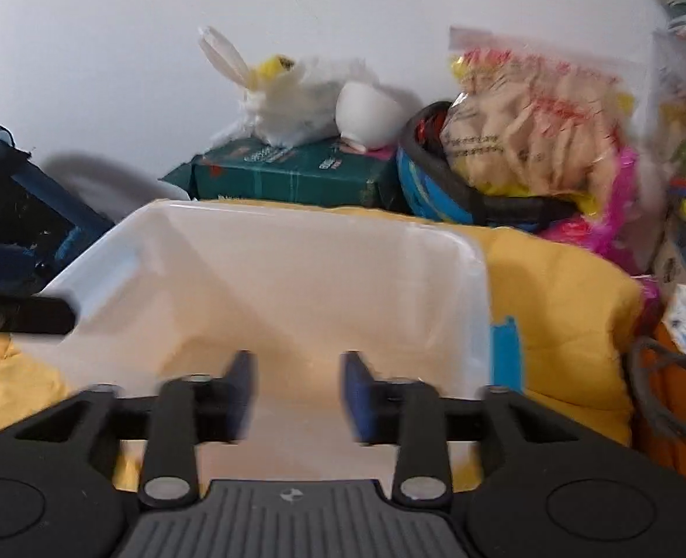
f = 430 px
[INFO] point <487, 251> camera range: 37.8 cm.
[INFO] point <277, 58> camera depth: 48.4 cm.
[INFO] camera range to point <451, 202>: 43.8 cm.
[INFO] depth at point <11, 189>: 57.8 cm.
[INFO] point <429, 457> distance from lens: 6.8 cm.
[INFO] point <308, 42> depth (from camera): 57.7 cm.
